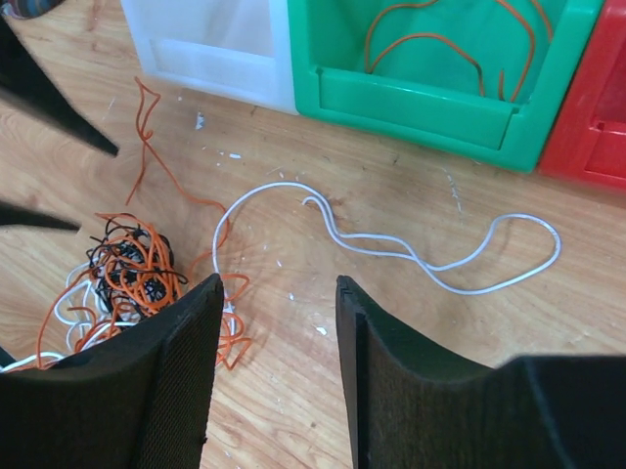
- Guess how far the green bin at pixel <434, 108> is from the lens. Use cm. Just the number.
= 18.8
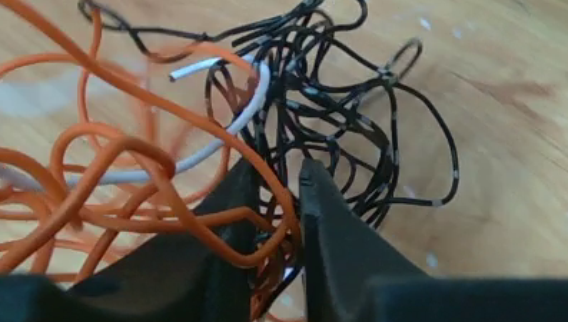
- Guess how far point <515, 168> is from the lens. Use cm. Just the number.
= 17.9
